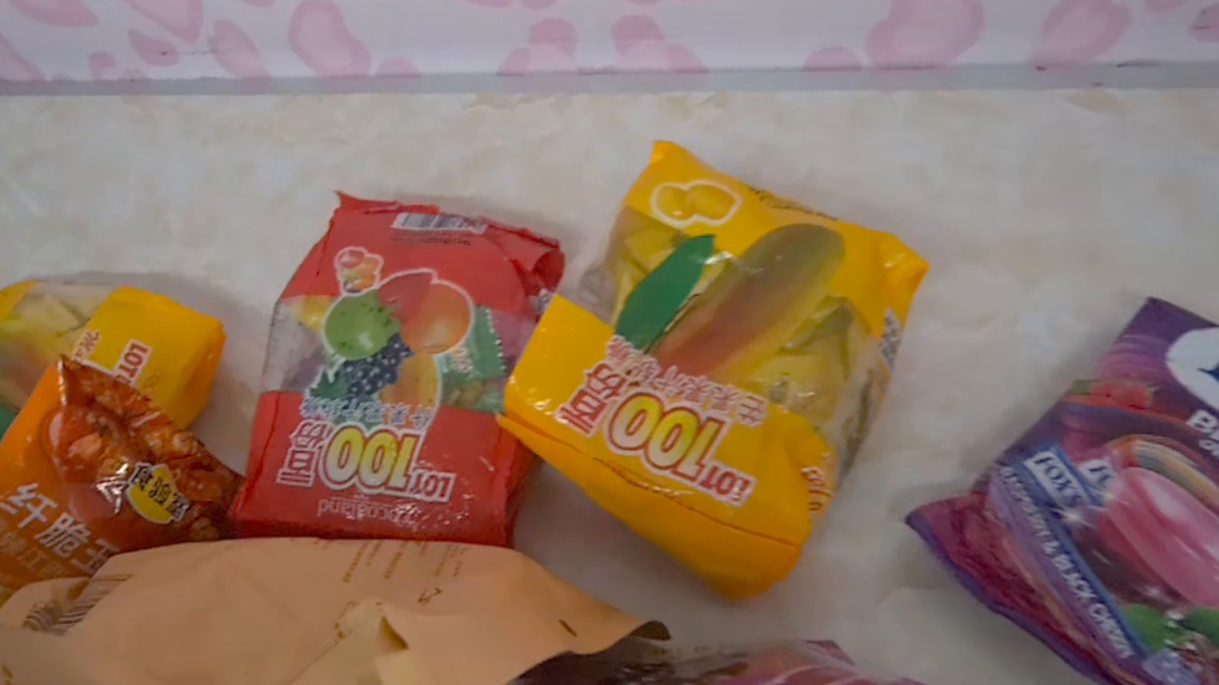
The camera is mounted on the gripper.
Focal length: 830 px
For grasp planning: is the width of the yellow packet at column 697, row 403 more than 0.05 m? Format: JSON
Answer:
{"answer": true}
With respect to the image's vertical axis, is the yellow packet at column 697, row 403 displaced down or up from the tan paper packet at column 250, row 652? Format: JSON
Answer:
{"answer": "up"}
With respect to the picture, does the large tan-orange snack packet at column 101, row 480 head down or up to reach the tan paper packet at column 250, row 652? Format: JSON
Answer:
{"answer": "down"}
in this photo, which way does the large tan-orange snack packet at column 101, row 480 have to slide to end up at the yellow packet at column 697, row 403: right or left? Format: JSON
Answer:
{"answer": "right"}
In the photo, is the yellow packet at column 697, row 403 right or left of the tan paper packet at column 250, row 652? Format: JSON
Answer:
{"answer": "right"}
